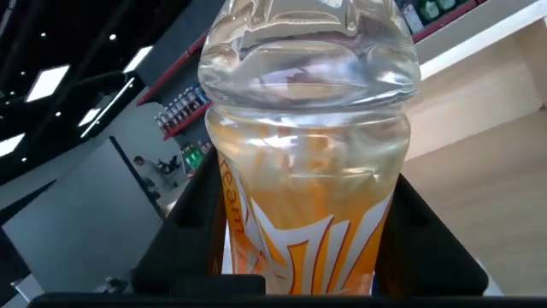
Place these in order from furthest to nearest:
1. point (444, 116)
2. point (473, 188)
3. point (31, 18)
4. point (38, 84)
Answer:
point (38, 84)
point (31, 18)
point (444, 116)
point (473, 188)

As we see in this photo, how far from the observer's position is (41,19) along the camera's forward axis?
2715 millimetres

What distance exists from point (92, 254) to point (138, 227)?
0.661 feet

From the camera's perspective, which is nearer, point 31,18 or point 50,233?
point 50,233

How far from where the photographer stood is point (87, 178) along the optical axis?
0.68 metres

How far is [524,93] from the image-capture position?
16.70 inches

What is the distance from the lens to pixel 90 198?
69.6 centimetres

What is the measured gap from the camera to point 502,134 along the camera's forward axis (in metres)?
0.43

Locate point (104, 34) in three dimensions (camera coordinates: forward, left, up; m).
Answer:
(3.351, 2.013, 1.440)

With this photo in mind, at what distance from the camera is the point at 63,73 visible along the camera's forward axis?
3.46m

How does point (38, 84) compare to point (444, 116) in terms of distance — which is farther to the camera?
point (38, 84)

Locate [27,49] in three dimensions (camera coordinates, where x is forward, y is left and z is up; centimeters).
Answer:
(289.5, 252.8, 109.2)

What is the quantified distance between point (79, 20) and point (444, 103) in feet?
12.13

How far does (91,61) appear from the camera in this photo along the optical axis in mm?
3582

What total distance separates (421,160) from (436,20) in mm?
1440

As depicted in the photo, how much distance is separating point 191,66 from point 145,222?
166.5cm

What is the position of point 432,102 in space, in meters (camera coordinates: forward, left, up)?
(0.469, -0.268, 0.088)

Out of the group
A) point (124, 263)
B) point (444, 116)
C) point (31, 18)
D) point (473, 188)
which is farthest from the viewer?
point (31, 18)

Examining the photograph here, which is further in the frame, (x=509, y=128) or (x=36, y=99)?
(x=36, y=99)

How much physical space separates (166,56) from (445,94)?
209.6 cm

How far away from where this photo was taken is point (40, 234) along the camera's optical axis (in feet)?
2.54

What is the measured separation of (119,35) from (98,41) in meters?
0.25

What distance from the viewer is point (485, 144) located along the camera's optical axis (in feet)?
1.43
